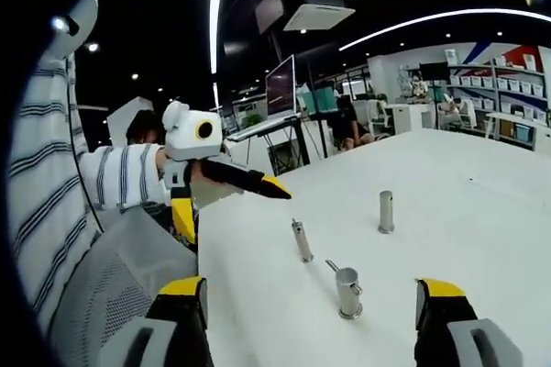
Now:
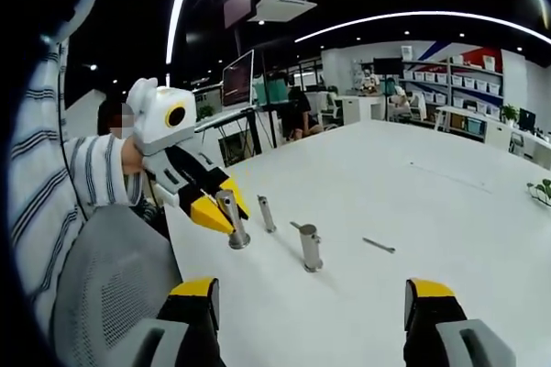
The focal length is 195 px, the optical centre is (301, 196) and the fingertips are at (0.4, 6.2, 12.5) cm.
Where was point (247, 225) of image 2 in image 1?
[280, 249]
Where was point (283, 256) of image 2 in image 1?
[317, 293]
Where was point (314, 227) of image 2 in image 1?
[355, 272]
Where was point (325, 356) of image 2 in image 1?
out of view
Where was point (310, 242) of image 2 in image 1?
[348, 290]
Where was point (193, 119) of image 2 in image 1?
[220, 134]
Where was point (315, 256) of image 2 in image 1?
[353, 303]
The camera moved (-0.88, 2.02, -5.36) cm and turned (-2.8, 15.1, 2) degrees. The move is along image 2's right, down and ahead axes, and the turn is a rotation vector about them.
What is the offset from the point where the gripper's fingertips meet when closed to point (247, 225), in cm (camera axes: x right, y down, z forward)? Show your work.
In image 1: (280, 249)
Lens distortion: too large to triangulate
Depth by eye ≈ 34.3 cm
Right of the camera ≈ -9.9 cm
Down from the camera ≈ 5.2 cm
Offset = (right, down, depth) - fingertips = (-9.9, 5.2, 34.3) - (0.4, 6.2, 12.5) = (-10.3, -1.0, 21.8) cm
Would closing now pinch that exact spot? no
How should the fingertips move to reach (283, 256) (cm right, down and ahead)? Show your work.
In image 1: (317, 293)
Lens distortion: too large to triangulate
Depth by eye ≈ 26.9 cm
Right of the camera ≈ -2.5 cm
Down from the camera ≈ 8.5 cm
Offset = (right, down, depth) - fingertips = (-2.5, 8.5, 26.9) - (0.4, 6.2, 12.5) = (-2.9, 2.3, 14.4) cm
Would closing now pinch that exact spot? no
